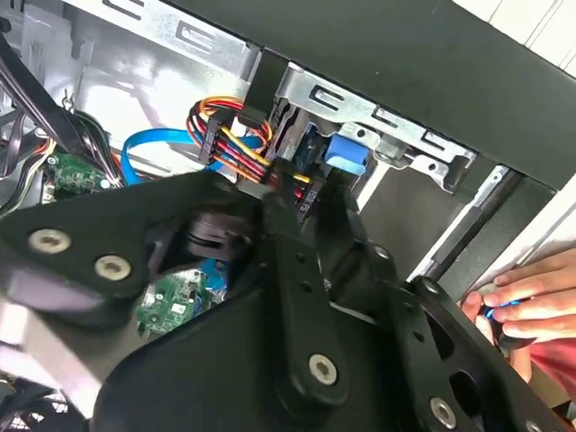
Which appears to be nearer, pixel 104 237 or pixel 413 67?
pixel 104 237

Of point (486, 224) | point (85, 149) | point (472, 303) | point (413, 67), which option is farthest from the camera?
point (472, 303)

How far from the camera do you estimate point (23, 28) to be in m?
0.200

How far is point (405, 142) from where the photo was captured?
0.484ft

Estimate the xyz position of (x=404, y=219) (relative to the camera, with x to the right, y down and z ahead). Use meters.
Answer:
(0.074, 0.003, 0.224)

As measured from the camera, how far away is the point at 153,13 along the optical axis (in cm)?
10.7

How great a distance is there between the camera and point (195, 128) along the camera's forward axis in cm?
15.8

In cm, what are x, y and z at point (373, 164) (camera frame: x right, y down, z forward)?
(3.8, -2.2, 15.7)

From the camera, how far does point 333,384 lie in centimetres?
6.1

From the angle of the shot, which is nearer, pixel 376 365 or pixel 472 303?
pixel 376 365

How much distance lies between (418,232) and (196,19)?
15.4 centimetres

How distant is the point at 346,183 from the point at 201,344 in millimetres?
108

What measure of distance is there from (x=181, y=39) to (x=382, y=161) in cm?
9.0

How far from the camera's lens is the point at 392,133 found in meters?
0.134

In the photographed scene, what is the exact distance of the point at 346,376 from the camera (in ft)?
0.208

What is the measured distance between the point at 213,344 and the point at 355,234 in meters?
0.071

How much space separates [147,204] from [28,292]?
1.25 inches

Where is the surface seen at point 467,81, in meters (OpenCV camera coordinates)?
(0.062, -0.045, 0.120)

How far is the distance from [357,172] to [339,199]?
0.014 metres

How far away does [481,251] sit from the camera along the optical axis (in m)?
0.158

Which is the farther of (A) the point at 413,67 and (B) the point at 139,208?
(A) the point at 413,67

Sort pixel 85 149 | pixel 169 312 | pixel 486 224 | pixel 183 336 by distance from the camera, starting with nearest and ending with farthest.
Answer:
pixel 183 336, pixel 486 224, pixel 85 149, pixel 169 312

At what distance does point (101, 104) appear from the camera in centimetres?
28.2
